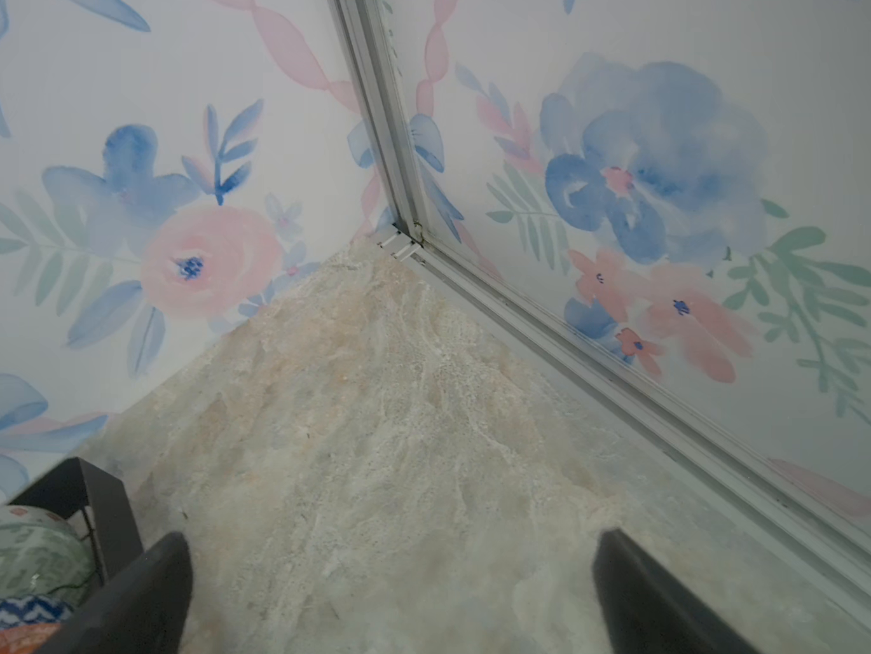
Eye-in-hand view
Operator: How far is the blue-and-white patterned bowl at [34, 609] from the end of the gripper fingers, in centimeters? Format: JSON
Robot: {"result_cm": 31.7}
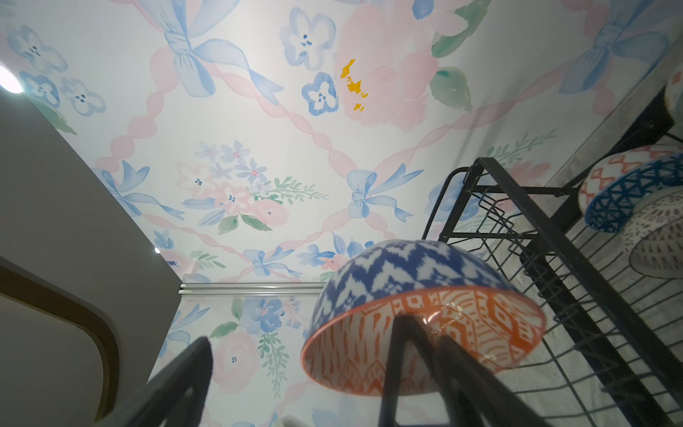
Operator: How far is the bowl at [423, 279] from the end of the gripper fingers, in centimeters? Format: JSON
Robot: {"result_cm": 4.8}
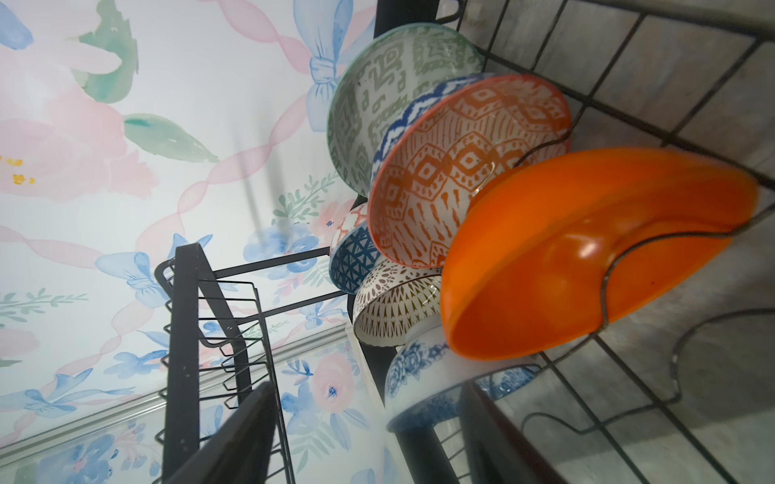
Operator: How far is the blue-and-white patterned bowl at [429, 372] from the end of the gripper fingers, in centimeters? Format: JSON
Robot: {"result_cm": 8.4}
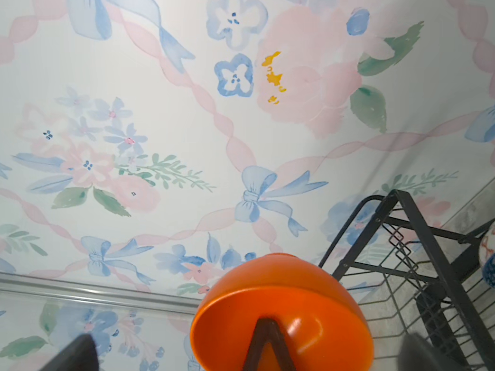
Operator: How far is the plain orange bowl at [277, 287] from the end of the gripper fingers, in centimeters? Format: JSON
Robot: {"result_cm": 9.9}
